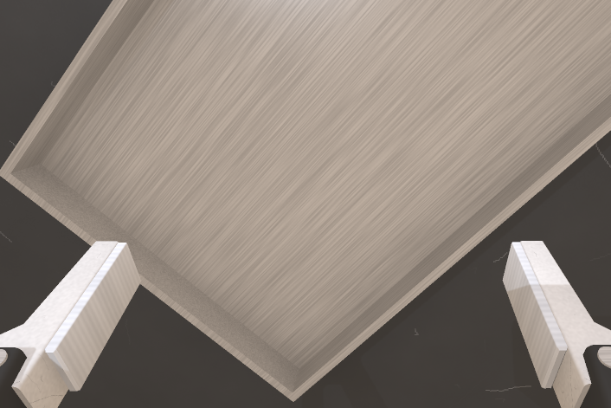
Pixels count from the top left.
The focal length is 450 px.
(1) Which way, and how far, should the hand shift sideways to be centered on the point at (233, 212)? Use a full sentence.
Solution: Taken left-right from the claw, the point at (233, 212) is located 6.1 centimetres left.
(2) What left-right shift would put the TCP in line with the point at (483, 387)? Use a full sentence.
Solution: The horizontal offset in the image from the tool tip to the point at (483, 387) is 8.5 centimetres right.
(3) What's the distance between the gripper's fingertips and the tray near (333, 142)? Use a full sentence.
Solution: The Euclidean distance from the gripper fingertips to the tray near (333, 142) is 12.5 centimetres.
